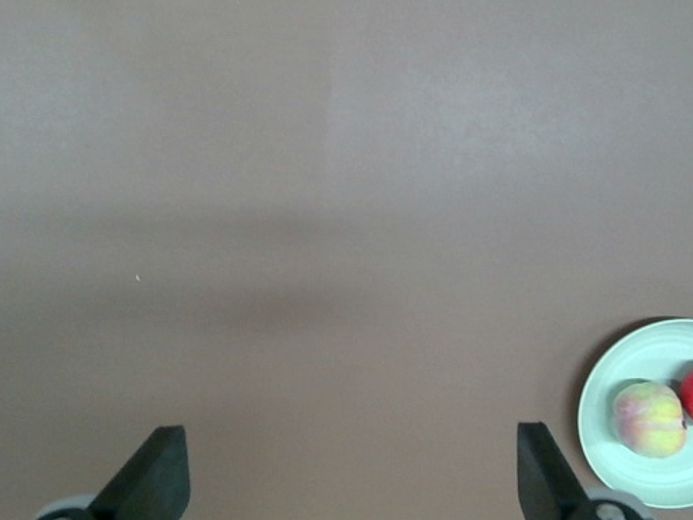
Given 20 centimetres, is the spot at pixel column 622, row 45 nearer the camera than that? No
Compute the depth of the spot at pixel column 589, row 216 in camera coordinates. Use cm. Looks like 60.3 centimetres.
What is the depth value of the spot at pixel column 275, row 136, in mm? About 608 millimetres from the camera.
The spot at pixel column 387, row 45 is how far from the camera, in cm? Maybe 58.3 centimetres.
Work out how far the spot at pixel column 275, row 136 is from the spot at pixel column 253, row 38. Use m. Around 0.106 metres.
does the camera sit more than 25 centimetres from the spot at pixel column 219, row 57 Yes
